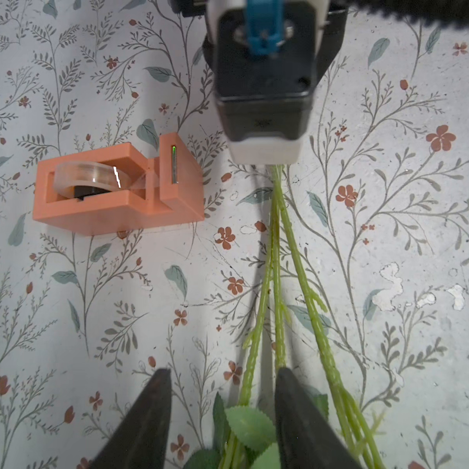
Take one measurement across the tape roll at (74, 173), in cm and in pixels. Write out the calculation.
Real size: about 5.0 cm
Opposite edges: (54, 179), (130, 179)
Size in pixels = 130 - 54 = 76 px
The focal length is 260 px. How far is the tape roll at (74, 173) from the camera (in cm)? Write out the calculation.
Distance = focal length * real size / size in pixels = 260 * 5.0 / 76 = 17.1 cm
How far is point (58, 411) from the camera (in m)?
0.216
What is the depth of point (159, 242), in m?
0.222
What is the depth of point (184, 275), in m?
0.211
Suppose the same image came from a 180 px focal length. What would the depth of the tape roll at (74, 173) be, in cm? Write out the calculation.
Distance = focal length * real size / size in pixels = 180 * 5.0 / 76 = 11.8 cm
